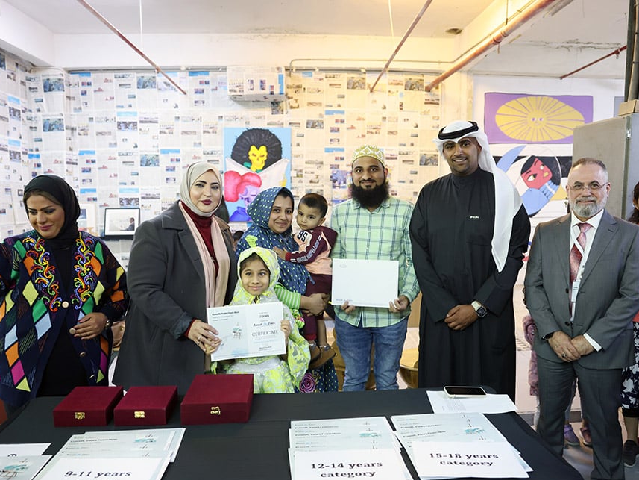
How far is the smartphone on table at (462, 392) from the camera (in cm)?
169.8
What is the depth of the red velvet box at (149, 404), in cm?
146.4
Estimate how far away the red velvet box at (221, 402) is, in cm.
148.0
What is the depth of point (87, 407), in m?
1.457
